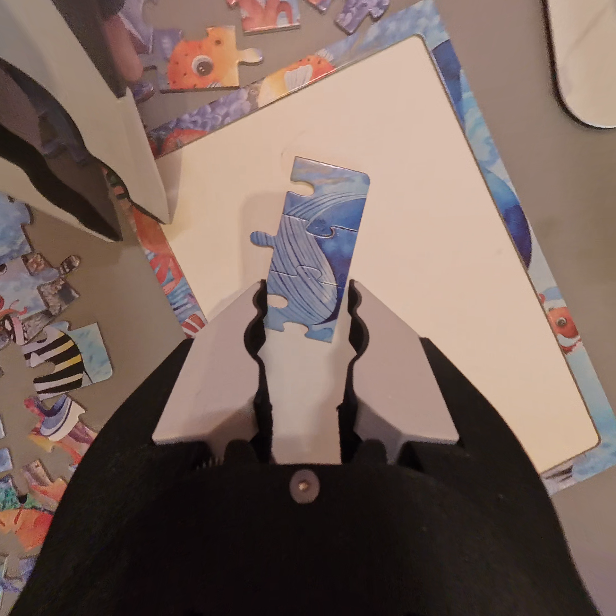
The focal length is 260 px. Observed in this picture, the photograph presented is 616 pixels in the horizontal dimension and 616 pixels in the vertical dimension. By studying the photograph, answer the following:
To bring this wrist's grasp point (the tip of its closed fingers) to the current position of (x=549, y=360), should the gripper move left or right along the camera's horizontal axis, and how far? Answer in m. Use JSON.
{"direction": "right", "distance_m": 0.148}

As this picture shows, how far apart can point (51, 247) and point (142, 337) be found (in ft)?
0.246

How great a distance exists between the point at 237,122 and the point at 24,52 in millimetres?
92

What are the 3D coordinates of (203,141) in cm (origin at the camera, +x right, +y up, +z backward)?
(-6.2, 9.9, -15.3)

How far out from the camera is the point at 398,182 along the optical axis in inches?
6.12

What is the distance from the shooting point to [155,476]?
0.054m

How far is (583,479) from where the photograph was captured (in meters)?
0.162

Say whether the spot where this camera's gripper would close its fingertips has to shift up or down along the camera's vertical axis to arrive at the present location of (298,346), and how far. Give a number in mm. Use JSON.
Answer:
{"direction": "down", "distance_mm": 38}

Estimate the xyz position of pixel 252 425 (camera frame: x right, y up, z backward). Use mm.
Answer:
(-15, -32, -71)

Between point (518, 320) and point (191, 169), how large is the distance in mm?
218

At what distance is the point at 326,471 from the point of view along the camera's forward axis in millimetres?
51

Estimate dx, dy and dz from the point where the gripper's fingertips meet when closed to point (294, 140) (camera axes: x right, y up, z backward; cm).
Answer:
(-0.9, 8.5, -0.1)

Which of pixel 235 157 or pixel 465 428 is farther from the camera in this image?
pixel 235 157

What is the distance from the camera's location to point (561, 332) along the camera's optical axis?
0.159 m

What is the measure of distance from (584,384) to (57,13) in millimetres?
290

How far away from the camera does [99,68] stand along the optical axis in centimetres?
8.6

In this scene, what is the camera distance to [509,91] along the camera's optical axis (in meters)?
0.154

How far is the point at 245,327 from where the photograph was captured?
9.6cm

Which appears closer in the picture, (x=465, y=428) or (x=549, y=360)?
(x=465, y=428)

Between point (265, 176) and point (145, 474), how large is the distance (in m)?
0.152

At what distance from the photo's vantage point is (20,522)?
0.517 feet

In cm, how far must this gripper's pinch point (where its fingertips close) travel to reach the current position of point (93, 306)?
13.0

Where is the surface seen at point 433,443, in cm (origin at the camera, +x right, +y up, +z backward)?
(3.0, -3.2, -6.1)

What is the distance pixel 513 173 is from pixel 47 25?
0.710 ft

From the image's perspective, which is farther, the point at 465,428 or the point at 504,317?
the point at 504,317
